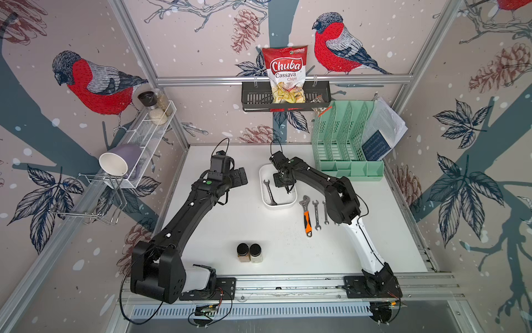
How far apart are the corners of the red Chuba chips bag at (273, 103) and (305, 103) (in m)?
0.143
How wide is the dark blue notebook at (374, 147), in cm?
12.5
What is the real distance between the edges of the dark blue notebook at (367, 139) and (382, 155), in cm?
11.9
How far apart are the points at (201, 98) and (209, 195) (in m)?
0.690
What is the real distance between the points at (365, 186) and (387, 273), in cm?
45.8
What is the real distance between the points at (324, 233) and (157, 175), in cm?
84.8
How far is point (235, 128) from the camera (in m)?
1.203
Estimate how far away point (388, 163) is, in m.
1.187
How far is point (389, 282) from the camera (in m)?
0.659
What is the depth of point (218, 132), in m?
1.228
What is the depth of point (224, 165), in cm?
65.8
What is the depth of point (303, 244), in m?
0.853
